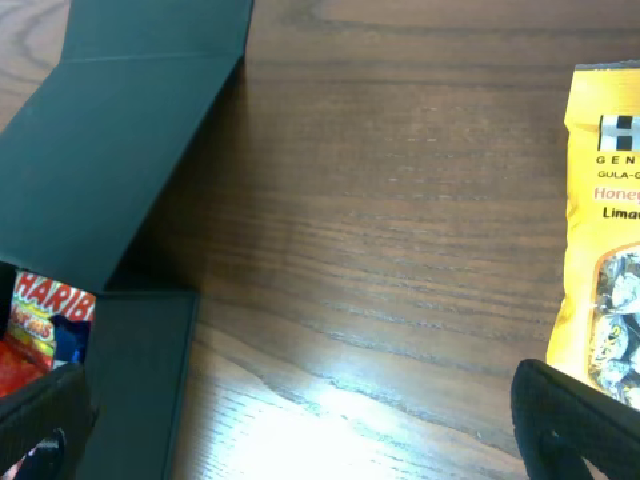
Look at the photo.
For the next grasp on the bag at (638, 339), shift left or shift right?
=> Looks like right.
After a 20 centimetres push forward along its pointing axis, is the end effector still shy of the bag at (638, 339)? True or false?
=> False
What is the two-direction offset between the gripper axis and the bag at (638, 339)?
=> It's 13.3 centimetres to the right and 3.4 centimetres down.
